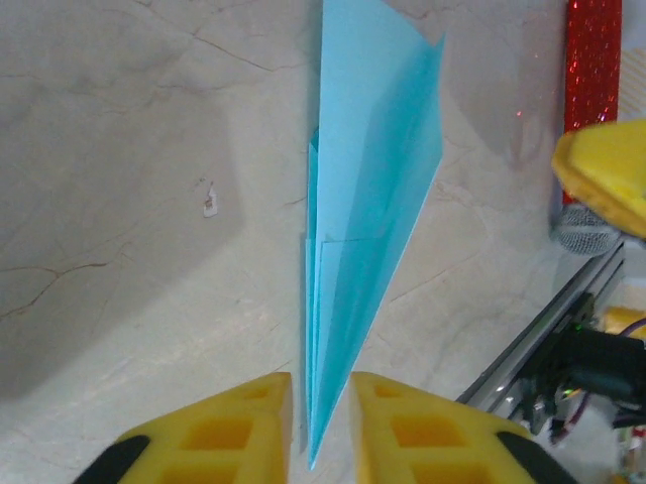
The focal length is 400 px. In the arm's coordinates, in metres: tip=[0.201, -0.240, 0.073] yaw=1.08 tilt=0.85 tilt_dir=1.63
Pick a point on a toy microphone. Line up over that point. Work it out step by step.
Toy microphone: pixel (593, 61)
Spot straight below the gripper: (200, 342)
Offset right in the image ≈ 0.349 m
Offset up in the image ≈ 0.178 m
Image right, in the arm's axes = (cos(yaw), sin(yaw)) = (cos(1.08), sin(1.08)) = (0.471, 0.882)
Image up, in the arm's axes = (-sin(yaw), cos(yaw)) = (-0.882, 0.471)
Move = offset right × image right + offset up × image up = 0.349 × (0.471, 0.882) + 0.178 × (-0.882, 0.471) = (0.007, 0.392) m
New position = tip + move = (0.201, -0.240) + (0.007, 0.392) = (0.208, 0.152) m
Length of the move = √(0.007² + 0.392²) = 0.392 m
Lined up before the move (within 0.02 m)? 0.392 ≥ 0.02, so no
